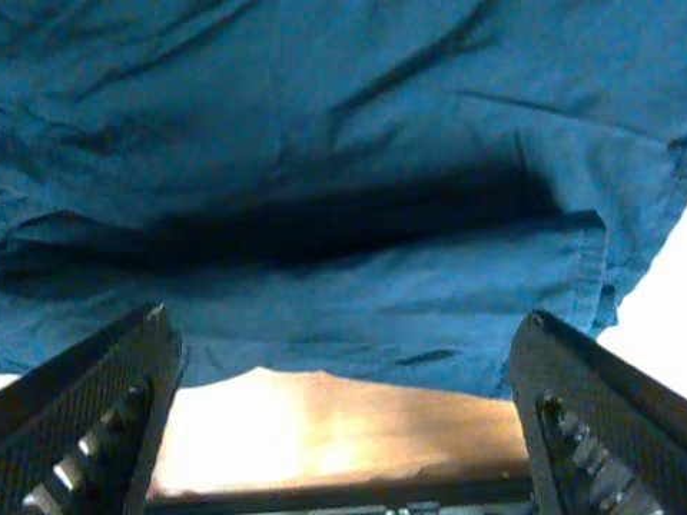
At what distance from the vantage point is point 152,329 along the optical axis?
87mm

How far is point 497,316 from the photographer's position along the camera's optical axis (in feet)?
0.978

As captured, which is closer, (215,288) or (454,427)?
(215,288)

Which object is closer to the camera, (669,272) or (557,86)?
(557,86)

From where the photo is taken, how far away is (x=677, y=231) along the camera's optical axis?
1.000ft

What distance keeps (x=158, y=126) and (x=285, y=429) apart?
27.5 cm

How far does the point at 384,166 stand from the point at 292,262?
0.090m

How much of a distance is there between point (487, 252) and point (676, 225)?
0.139m

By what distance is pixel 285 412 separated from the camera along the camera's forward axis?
1.336ft

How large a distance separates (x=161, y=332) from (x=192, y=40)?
24.4 cm

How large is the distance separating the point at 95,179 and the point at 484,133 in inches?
10.33

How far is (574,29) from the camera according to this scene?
10.13 inches

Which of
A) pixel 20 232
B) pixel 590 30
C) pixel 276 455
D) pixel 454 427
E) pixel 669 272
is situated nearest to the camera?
pixel 590 30

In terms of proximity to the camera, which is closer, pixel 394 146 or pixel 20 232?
pixel 394 146

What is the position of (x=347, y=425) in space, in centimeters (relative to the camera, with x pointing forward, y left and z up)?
(40.8, -0.3, -14.8)

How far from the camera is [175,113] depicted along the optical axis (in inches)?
11.83

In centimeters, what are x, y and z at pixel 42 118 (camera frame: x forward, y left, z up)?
(31.1, 20.3, 9.4)

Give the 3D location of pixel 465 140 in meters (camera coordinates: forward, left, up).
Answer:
(0.293, -0.077, 0.074)

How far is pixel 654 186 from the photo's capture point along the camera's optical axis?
0.292 metres

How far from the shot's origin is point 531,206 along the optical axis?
30.7 cm

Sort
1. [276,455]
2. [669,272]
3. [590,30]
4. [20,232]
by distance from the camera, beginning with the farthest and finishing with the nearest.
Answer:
1. [276,455]
2. [20,232]
3. [669,272]
4. [590,30]

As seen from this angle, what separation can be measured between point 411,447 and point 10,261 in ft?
1.181

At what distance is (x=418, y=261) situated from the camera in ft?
0.935
